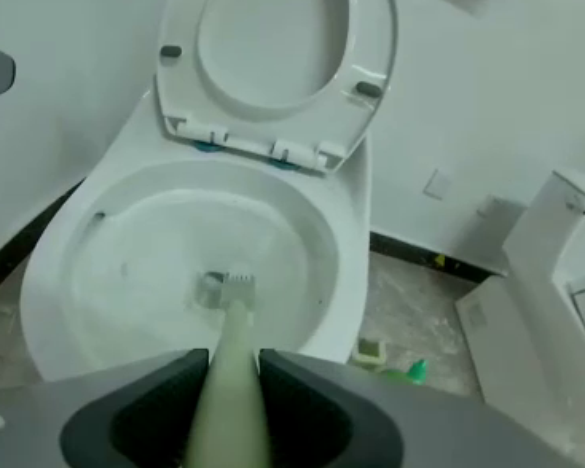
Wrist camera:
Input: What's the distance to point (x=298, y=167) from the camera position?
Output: Roughly 40.1 centimeters.
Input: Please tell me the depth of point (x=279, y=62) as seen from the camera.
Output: Roughly 33.0 centimeters.
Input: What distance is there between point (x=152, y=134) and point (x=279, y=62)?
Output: Roughly 24.8 centimeters.
